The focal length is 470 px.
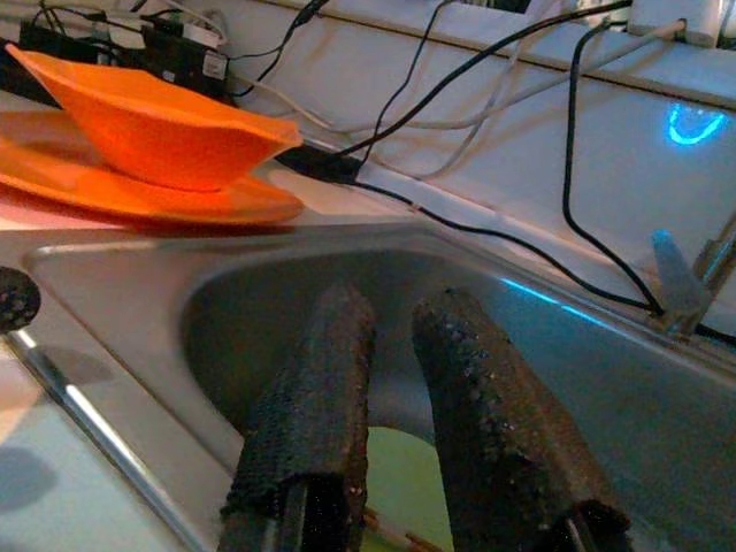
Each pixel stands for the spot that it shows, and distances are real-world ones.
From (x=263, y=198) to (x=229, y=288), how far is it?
4.89 inches

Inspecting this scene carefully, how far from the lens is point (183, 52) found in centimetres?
67.5

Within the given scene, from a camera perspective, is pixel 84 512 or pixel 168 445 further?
pixel 168 445

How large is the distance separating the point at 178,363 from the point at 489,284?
0.345 meters

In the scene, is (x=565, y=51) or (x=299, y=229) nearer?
(x=299, y=229)

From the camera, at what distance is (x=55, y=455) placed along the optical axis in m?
0.114

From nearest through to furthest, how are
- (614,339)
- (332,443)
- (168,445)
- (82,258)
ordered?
1. (332,443)
2. (168,445)
3. (82,258)
4. (614,339)

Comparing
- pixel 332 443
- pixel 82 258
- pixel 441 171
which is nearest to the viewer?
pixel 332 443

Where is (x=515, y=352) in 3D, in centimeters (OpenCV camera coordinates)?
(2.5, 1.4, 7.8)

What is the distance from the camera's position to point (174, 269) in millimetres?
231

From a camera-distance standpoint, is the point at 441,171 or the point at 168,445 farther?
the point at 441,171

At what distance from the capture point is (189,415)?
137 mm

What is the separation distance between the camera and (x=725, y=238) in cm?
40.0

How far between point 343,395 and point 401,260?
0.367 meters

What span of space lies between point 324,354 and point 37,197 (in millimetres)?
255

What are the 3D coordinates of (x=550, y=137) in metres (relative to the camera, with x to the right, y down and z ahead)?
(0.197, -0.146, 0.496)

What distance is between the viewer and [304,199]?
473 millimetres

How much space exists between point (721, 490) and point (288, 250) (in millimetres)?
396

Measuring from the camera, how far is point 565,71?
47.8 centimetres

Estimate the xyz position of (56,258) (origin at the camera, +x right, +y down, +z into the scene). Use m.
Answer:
(-0.137, -0.006, 0.199)

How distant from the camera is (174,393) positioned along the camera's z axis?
0.475 ft

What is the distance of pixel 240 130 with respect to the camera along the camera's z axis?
0.288 meters

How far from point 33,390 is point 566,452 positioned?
0.467 ft
